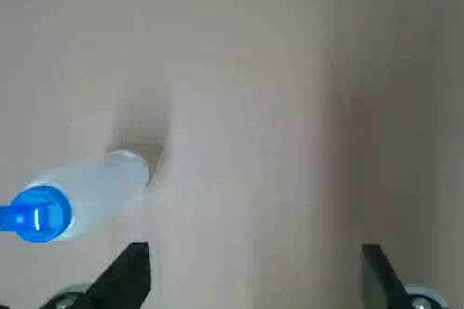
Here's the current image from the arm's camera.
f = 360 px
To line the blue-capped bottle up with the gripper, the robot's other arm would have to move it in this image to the right.
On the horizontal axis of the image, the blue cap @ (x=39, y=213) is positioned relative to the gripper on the left.
